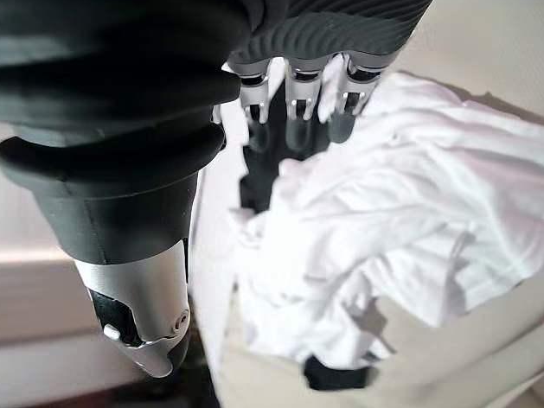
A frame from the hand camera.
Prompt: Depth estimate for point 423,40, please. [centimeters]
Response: roughly 31.5 cm

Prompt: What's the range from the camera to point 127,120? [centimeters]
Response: roughly 4.9 cm

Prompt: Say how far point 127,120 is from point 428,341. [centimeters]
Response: roughly 40.6 cm

